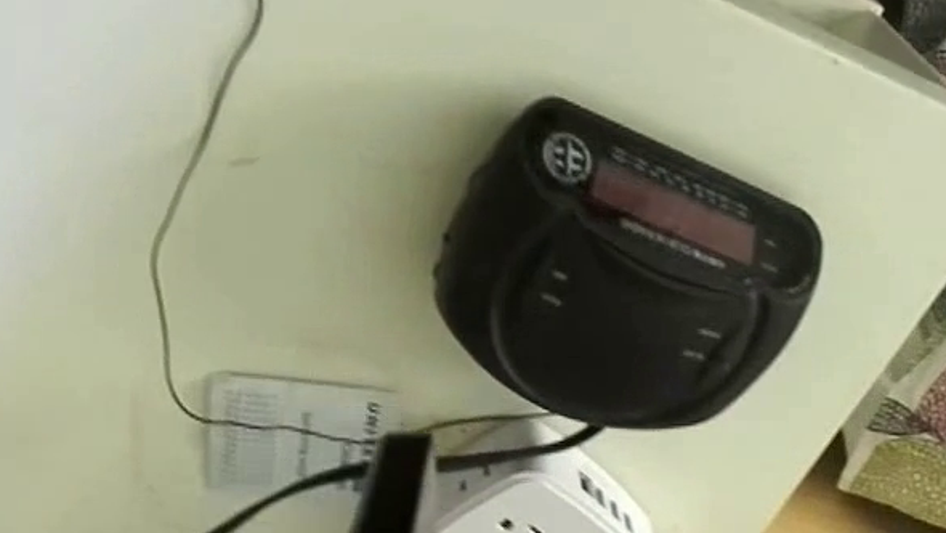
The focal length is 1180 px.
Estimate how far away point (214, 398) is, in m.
0.488
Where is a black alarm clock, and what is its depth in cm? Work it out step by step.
Pixel: (634, 270)
Edges: (457, 208), (776, 357)
Size in pixels = √((776 - 457)² + (357 - 208)²) = 352 px
Actual size ≈ 13.4 cm
Depth = focal length · actual size / size in pixels = 1180 · 13.4 / 352 = 44.9 cm
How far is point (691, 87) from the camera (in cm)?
43.7
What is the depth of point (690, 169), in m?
0.432
